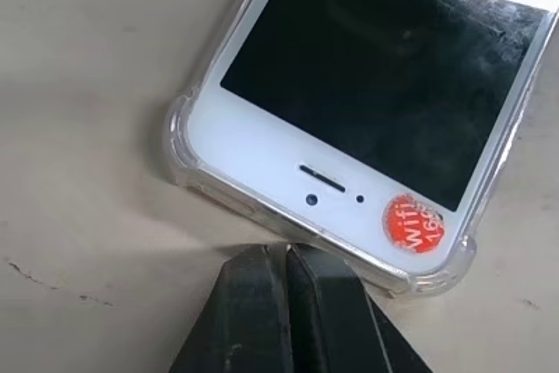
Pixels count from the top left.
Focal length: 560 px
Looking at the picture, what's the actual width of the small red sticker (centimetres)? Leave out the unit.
1.1
